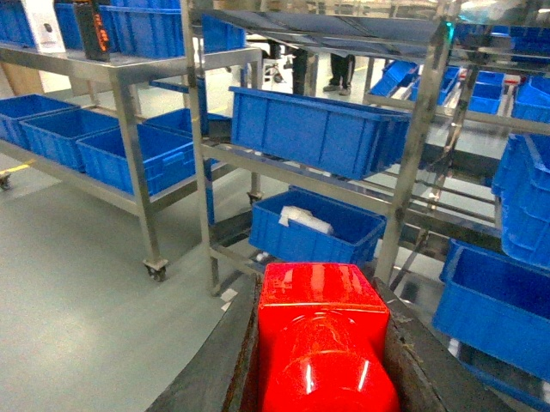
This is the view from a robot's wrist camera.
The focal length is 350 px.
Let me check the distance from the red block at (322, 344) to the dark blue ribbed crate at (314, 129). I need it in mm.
I'd say 903mm.
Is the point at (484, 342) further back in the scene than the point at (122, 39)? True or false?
false
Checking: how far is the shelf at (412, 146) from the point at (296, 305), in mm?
Roughly 735mm in a straight line.
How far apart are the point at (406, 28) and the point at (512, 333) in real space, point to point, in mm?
About 815mm, straight-line.
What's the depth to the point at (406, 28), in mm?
751mm, roughly.
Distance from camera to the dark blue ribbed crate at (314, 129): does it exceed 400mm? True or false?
true
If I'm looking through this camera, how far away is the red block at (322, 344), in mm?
Its depth is about 69mm.
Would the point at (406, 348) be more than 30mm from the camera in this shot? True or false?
true
